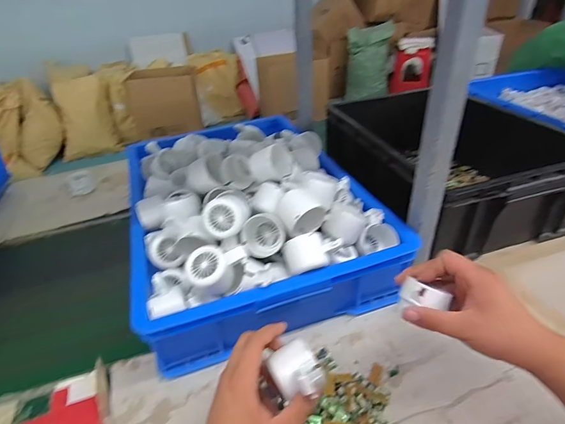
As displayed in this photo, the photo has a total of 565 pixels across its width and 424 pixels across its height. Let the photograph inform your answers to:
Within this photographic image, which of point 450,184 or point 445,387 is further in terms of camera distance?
point 450,184

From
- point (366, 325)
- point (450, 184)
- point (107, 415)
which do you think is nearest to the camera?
point (107, 415)

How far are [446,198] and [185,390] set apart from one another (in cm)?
47.3

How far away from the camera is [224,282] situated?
0.480 metres

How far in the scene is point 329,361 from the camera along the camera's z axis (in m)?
0.514

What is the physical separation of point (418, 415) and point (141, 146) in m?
0.775

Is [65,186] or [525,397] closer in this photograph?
[525,397]

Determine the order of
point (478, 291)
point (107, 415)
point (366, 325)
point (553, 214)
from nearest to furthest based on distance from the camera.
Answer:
point (478, 291)
point (107, 415)
point (366, 325)
point (553, 214)

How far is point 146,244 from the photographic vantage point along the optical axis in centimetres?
56.9

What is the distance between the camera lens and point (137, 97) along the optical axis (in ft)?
8.628

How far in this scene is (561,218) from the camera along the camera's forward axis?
0.694 m

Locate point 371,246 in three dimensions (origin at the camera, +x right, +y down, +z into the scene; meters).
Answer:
(0.146, 0.058, 0.605)

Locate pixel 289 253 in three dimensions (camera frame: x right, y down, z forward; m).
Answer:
(0.009, 0.058, 0.509)

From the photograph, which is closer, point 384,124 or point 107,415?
point 107,415

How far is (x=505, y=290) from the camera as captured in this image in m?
0.388

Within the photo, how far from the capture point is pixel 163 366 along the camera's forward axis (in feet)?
1.638

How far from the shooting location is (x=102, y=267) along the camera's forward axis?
927 mm

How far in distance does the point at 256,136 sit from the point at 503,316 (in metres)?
0.666

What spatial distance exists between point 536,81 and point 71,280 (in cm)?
165.7

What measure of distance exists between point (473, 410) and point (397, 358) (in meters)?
0.102

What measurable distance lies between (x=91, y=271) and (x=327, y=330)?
2.221 ft

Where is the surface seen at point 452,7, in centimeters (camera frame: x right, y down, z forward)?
(18.2, -22.0, 39.8)

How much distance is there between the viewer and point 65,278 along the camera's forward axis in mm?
897
